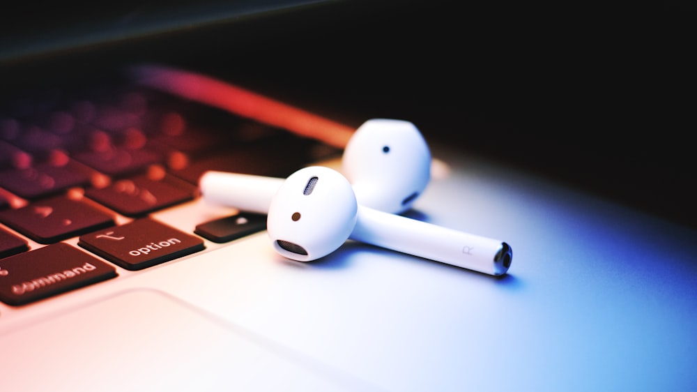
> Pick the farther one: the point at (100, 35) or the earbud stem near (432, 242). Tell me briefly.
The earbud stem near (432, 242), I'd say.
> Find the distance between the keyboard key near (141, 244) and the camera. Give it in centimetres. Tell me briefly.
Around 17cm.
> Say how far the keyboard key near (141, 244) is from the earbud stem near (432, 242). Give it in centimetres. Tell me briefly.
Close to 5cm.
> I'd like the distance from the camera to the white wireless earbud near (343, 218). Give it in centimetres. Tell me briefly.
Close to 17cm.
